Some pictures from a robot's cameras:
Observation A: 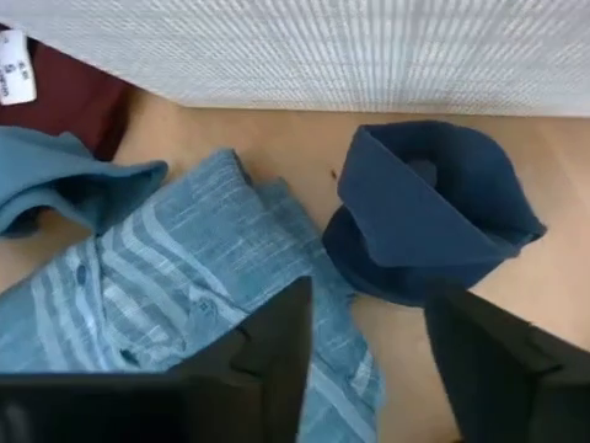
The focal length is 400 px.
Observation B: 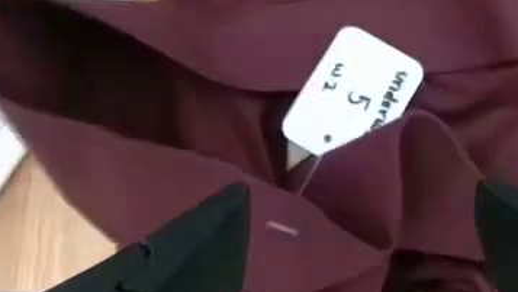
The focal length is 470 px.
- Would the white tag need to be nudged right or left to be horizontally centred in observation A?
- Right
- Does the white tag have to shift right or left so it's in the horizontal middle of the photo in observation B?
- Left
